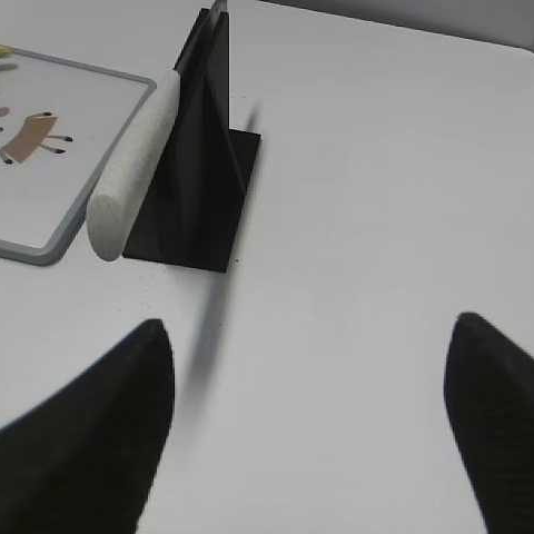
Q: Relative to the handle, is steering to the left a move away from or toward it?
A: Toward.
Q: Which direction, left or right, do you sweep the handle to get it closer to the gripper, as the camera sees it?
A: Right.
